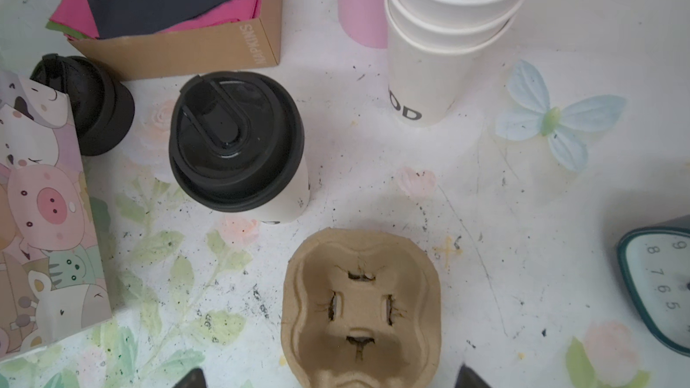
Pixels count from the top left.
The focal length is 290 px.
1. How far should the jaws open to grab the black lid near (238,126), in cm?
8.1 centimeters.
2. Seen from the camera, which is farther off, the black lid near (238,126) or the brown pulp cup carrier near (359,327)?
The brown pulp cup carrier.
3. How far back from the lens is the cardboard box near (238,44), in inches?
11.8 inches.
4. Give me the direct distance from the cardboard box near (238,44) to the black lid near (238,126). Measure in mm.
172 millimeters.
